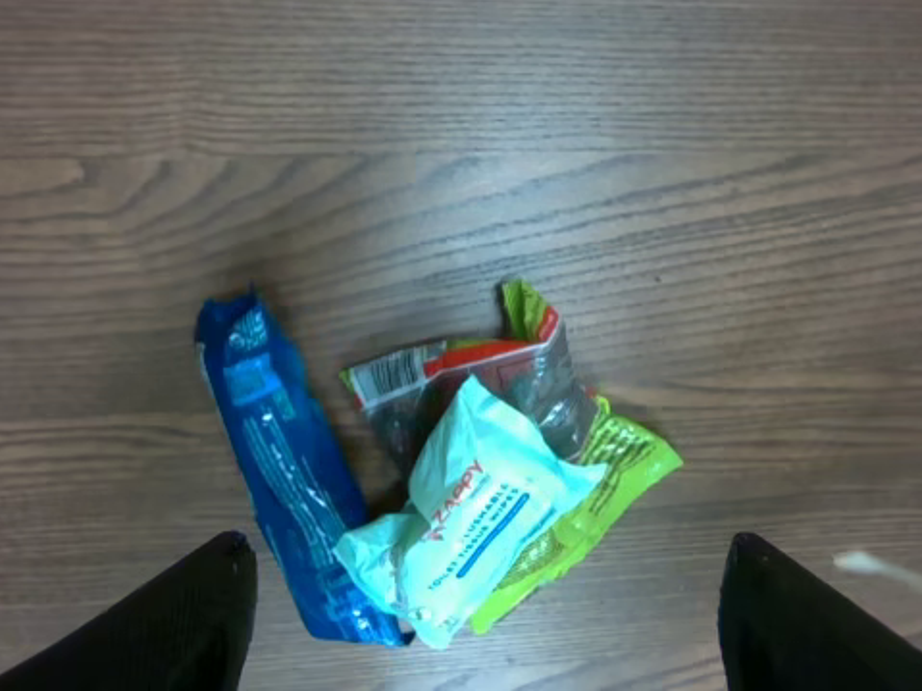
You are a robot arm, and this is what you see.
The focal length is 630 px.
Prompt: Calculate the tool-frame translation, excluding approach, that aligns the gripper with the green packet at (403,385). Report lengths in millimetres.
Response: 36 mm to the left, 76 mm down

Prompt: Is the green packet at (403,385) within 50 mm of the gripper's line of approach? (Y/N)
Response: N

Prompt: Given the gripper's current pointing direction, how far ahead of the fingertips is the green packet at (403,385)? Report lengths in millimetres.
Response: approx. 188 mm

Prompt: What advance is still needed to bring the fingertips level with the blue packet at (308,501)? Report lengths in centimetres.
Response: approx. 15.9 cm

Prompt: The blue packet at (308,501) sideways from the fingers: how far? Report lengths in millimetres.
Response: 79 mm to the left

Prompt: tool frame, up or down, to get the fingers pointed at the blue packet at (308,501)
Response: down

